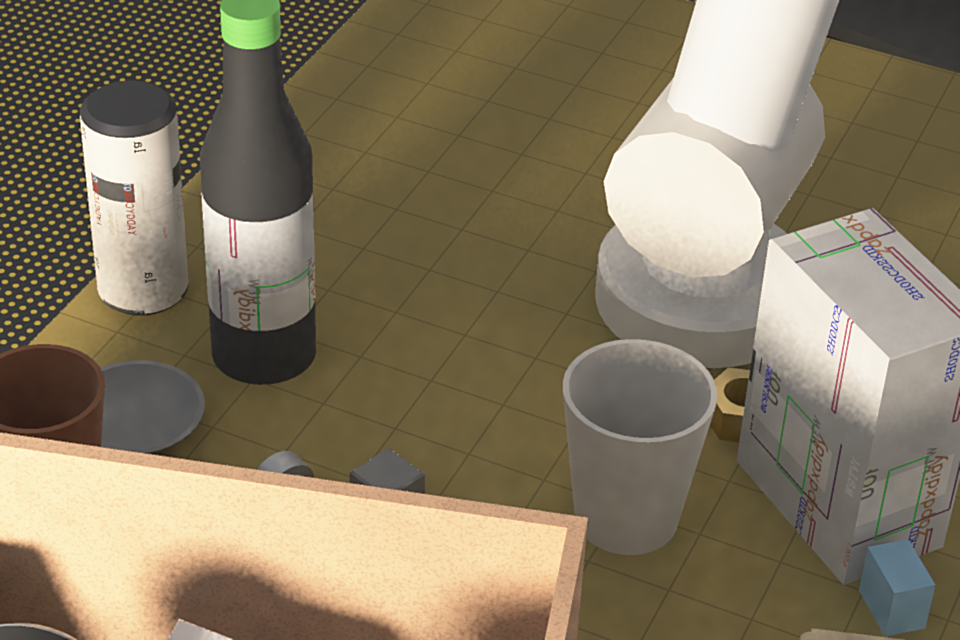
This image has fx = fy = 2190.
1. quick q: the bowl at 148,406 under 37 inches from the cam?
no
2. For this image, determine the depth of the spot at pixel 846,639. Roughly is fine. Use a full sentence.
In camera coordinates, the spot at pixel 846,639 has a depth of 38 inches.
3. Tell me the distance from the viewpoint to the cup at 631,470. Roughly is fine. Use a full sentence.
The camera is separated from the cup at 631,470 by 43 inches.
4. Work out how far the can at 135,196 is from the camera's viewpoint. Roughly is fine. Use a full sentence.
The depth of the can at 135,196 is 48 inches.
